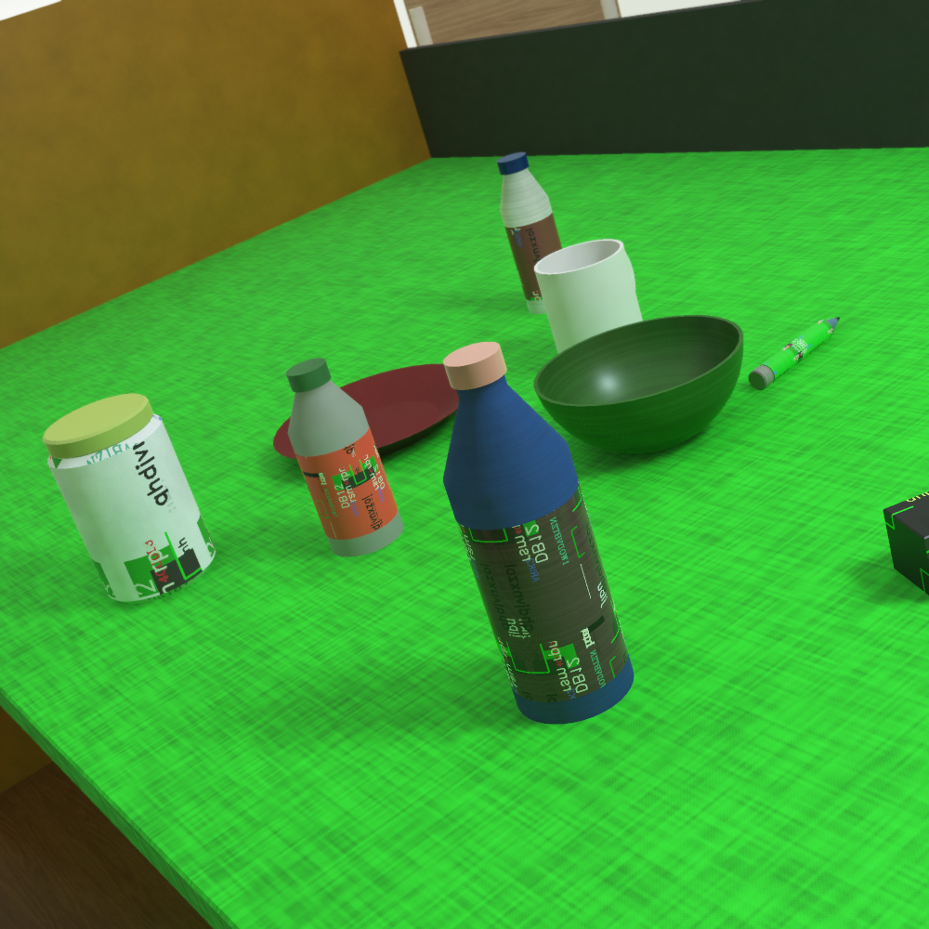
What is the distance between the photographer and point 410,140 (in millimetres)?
2314

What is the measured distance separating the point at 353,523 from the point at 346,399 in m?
0.091

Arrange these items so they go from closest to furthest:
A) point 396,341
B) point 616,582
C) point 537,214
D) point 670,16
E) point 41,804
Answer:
point 616,582
point 537,214
point 396,341
point 670,16
point 41,804

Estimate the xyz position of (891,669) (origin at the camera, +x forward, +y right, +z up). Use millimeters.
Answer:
(702, 220, -105)

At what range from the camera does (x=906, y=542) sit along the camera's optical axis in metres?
0.753

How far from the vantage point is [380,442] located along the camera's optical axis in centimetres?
119.0

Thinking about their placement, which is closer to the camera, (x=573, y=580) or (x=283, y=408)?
(x=573, y=580)

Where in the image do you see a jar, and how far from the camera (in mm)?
(129, 498), 1003 mm

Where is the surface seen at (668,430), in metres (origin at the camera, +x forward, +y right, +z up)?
(0.978, 0.146, 0.024)

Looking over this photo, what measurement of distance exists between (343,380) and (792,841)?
86.2cm

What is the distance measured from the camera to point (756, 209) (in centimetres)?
150.7

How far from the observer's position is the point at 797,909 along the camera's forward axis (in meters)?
0.574

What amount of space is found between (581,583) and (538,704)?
0.252 ft

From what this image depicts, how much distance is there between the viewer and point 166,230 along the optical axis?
209.5 cm

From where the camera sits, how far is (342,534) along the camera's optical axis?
39.45 inches

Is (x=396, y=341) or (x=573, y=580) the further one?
(x=396, y=341)

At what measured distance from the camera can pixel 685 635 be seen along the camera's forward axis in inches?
30.92

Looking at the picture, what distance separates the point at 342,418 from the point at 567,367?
0.683ft

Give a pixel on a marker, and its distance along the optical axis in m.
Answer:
(791,353), 1.078 m
